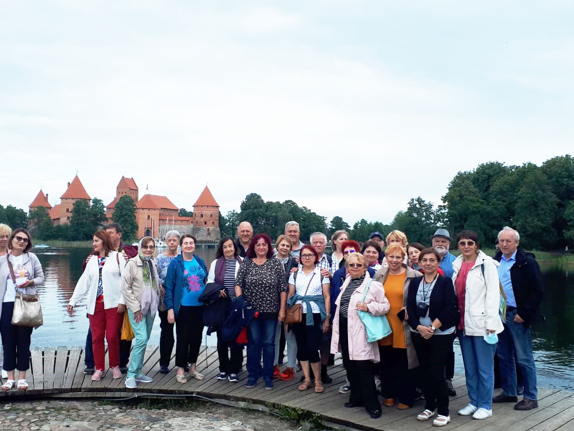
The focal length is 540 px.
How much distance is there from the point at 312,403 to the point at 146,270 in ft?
7.04

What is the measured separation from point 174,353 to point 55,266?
103 feet

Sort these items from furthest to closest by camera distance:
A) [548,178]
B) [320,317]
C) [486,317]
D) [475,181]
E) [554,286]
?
[475,181]
[548,178]
[554,286]
[320,317]
[486,317]

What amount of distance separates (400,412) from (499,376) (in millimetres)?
1464

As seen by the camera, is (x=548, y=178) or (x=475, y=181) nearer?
(x=548, y=178)

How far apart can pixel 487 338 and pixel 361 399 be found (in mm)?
1271

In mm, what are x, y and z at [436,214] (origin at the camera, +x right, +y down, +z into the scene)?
(16337, -98, 60224)

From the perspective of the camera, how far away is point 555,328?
1563 cm

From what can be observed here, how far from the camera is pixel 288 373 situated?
19.7ft

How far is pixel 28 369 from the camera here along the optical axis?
586 centimetres

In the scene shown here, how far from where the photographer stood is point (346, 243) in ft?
18.0

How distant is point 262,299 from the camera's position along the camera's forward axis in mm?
5373

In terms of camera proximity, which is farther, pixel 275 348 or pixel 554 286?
pixel 554 286

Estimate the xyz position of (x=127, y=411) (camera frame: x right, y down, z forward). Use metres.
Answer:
(-1.58, 1.94, 5.31)

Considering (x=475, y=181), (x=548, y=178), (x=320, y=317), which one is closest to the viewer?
(x=320, y=317)

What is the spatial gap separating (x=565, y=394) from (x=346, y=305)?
253 centimetres

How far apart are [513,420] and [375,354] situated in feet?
4.16

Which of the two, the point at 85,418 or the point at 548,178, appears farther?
the point at 548,178

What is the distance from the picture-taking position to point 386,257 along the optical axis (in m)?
4.71

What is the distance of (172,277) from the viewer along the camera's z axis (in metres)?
5.64

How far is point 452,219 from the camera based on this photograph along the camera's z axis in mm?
56403

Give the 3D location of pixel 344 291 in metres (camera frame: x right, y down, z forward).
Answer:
(0.52, 0.69, 4.96)

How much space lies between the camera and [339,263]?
5.78 meters
